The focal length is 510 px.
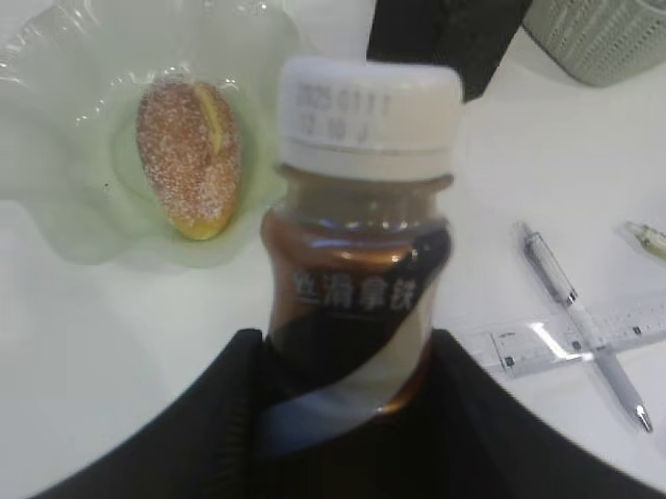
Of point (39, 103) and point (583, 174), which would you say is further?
point (583, 174)

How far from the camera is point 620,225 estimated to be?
1.252ft

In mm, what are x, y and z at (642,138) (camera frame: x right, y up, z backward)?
(249, 76, -417)

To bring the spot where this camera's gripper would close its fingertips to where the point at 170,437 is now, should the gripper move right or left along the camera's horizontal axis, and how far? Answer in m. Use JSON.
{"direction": "left", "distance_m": 0.026}

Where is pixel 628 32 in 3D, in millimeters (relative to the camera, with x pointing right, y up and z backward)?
(210, 143, -369)

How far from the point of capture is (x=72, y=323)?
1.036 ft

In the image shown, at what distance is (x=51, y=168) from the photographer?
326 mm

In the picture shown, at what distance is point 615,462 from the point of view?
0.313 meters

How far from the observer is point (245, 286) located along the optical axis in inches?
13.22

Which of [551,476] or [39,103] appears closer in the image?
[551,476]

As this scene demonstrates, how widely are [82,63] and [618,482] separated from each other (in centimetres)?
38.6

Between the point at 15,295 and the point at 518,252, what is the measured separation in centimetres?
33.2

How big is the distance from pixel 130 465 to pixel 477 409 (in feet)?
0.172

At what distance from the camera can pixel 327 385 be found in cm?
8.7

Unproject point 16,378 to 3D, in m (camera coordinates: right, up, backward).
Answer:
(-0.185, -0.085, -0.300)

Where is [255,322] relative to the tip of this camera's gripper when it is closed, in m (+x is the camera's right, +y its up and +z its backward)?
(-0.052, -0.026, -0.206)

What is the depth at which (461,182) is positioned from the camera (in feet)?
1.259

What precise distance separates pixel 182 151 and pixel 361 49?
0.198 meters

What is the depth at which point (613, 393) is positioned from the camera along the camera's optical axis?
0.329m

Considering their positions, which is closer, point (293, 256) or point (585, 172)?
point (293, 256)

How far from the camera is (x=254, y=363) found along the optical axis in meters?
0.101

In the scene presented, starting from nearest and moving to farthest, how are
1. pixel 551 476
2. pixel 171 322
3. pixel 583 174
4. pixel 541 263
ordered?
pixel 551 476, pixel 171 322, pixel 541 263, pixel 583 174

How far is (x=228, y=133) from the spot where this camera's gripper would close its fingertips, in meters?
0.225

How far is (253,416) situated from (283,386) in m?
0.016

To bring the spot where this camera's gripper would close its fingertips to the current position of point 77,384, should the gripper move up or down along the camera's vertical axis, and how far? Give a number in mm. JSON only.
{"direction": "down", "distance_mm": 57}

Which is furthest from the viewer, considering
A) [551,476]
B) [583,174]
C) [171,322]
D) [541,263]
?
[583,174]

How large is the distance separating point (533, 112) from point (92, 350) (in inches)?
14.40
